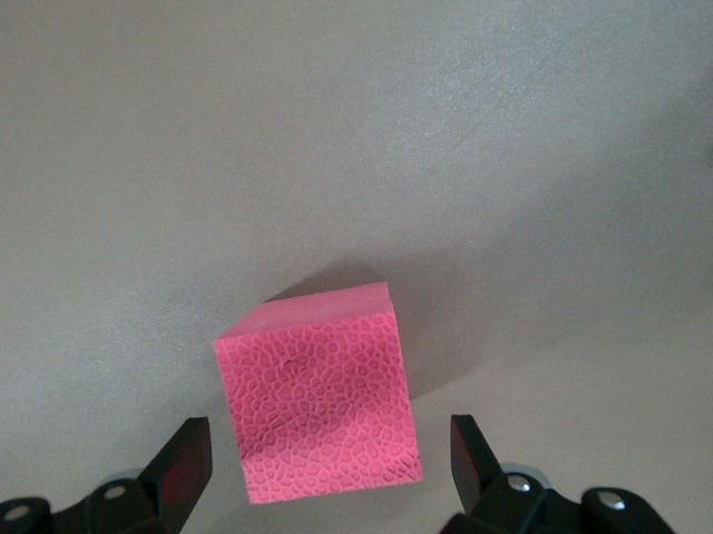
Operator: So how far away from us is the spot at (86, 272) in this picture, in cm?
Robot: 20.0 centimetres
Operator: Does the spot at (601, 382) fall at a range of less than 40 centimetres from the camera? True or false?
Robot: true
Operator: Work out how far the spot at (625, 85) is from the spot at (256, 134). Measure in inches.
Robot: 6.3 inches
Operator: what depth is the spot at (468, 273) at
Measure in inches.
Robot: 7.7 inches
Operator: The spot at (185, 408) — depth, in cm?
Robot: 20.8 centimetres
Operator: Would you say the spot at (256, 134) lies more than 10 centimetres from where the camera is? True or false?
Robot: true
